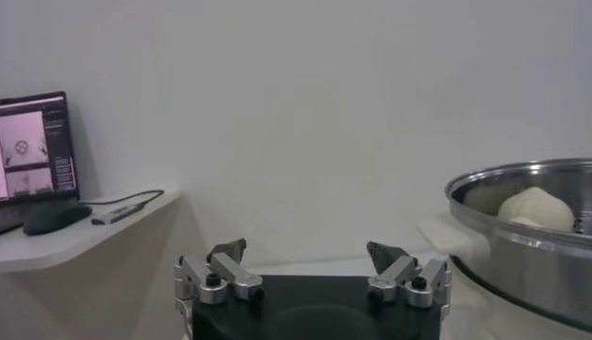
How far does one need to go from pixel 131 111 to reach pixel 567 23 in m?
0.92

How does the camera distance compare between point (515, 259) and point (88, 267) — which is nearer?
point (515, 259)

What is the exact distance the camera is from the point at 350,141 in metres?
0.68

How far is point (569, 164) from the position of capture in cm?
41.1

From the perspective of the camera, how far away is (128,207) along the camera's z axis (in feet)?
1.84

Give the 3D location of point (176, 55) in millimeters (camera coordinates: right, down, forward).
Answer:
(-263, -253, 685)

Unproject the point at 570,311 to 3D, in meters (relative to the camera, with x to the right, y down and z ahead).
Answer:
(0.206, 0.106, 0.232)

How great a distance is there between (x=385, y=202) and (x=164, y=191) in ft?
1.60

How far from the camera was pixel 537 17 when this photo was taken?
0.60m

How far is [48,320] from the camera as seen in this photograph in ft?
2.73

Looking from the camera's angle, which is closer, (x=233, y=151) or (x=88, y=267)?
(x=233, y=151)

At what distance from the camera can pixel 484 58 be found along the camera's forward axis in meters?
0.63

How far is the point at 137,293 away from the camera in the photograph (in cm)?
78.7

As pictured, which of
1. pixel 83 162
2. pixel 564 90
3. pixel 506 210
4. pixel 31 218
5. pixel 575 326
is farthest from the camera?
pixel 83 162

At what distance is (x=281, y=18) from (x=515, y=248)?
59.1cm

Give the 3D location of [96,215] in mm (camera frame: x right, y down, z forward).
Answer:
(-358, 81, 554)

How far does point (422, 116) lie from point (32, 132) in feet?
2.86

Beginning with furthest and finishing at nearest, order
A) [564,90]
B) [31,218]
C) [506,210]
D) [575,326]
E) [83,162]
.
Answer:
[83,162], [564,90], [31,218], [506,210], [575,326]

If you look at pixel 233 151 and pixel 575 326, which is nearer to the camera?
pixel 575 326

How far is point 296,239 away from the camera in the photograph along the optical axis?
71.7cm

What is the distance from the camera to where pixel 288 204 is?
707mm

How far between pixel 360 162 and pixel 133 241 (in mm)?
581

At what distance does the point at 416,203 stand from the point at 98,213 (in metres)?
0.64
